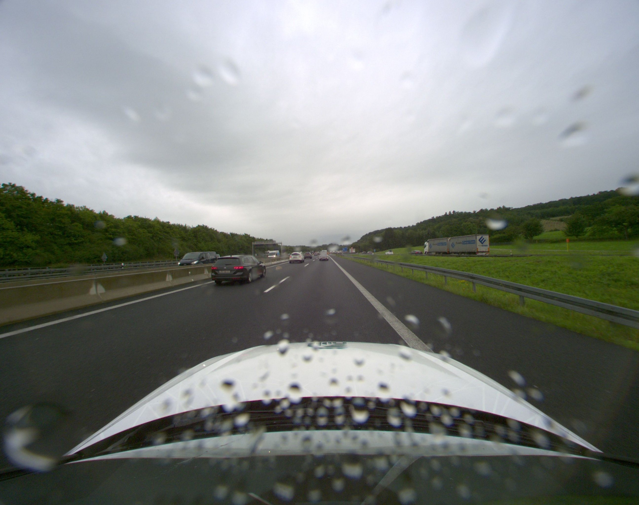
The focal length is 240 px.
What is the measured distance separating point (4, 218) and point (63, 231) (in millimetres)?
7505

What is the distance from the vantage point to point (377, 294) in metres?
8.49

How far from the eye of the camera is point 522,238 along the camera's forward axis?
67229mm

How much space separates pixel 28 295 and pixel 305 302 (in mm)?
6899

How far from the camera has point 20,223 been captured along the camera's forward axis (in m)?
36.4

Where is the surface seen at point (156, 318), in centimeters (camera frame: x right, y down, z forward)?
(-397, 159, 568)

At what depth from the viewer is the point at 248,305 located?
7055 millimetres

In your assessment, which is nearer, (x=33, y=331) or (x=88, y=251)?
(x=33, y=331)

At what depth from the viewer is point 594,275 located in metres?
8.36

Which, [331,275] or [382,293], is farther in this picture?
[331,275]

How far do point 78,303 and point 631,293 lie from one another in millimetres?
15818

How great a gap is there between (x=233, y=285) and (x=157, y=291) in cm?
294

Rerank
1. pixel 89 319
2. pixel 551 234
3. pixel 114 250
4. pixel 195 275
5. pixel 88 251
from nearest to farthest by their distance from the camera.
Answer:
pixel 89 319, pixel 195 275, pixel 88 251, pixel 114 250, pixel 551 234

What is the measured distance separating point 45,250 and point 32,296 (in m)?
48.6

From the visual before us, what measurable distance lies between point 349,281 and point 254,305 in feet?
21.5

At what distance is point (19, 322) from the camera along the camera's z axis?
219 inches

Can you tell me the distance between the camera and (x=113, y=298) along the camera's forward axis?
26.4 feet

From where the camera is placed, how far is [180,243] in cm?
7571

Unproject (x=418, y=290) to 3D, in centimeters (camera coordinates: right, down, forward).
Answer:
(368, 150, 927)

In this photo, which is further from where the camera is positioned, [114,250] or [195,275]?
[114,250]

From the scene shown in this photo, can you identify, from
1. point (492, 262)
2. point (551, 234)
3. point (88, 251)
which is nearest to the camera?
point (492, 262)

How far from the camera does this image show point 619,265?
28.6ft

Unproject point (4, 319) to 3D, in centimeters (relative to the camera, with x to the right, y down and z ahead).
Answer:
(-711, 151, 533)
